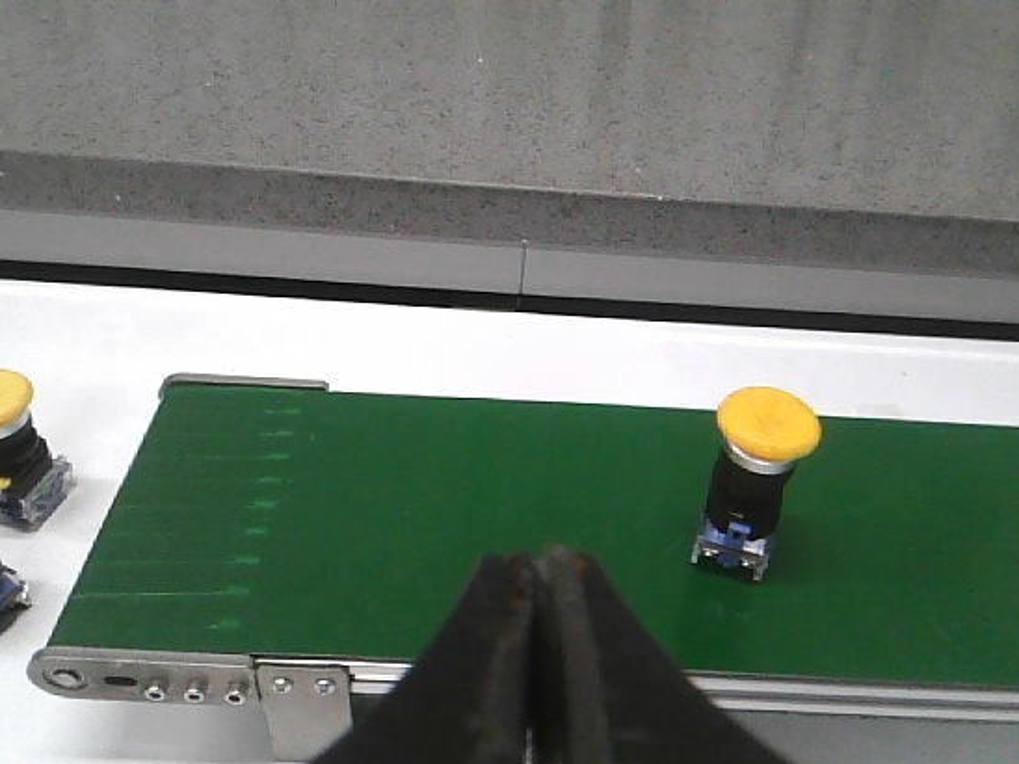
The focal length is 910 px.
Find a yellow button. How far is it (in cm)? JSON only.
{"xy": [768, 422], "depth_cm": 34.2}
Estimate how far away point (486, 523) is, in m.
0.391
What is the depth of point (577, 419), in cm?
44.3
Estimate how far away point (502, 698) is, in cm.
8.2
